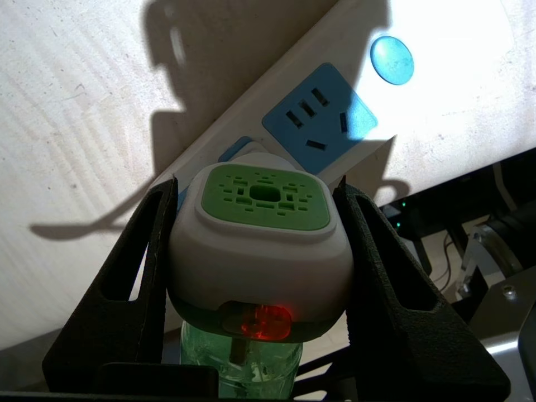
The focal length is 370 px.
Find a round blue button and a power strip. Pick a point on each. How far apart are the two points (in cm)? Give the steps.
Round blue button: at (391, 52), depth ≈ 12.9 cm
Power strip: at (334, 95), depth ≈ 13.7 cm
Offset across the image ≈ 2.2 cm
Depth offset = 13.7 − 12.9 = 0.8 cm
Distance = √(offset across the image² + depth offset²) = √(2.2² + 0.8²) = 2.3 cm
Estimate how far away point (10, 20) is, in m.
0.164
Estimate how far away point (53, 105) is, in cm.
18.3
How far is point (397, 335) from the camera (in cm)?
6.5
